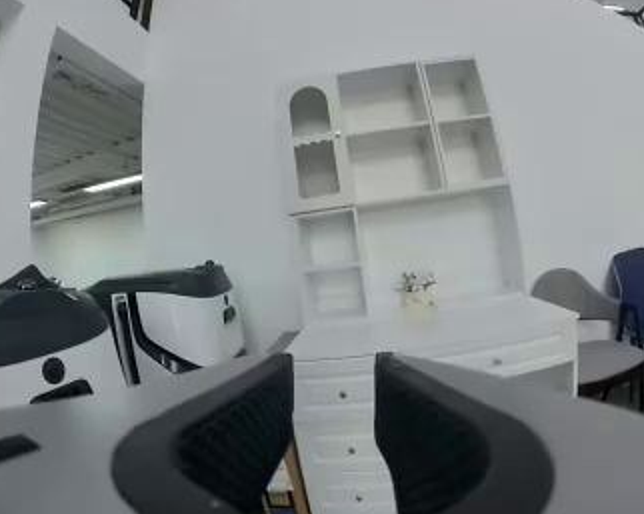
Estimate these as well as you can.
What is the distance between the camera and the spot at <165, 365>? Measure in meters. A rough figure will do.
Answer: 1.05 meters
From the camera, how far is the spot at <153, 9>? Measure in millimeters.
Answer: 1671 millimeters
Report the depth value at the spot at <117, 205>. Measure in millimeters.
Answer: 3322 millimeters
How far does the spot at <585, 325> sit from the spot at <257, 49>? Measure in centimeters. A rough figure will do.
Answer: 245 centimeters
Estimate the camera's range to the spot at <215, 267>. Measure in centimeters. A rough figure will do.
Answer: 130 centimeters
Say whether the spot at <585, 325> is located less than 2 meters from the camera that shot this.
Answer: yes
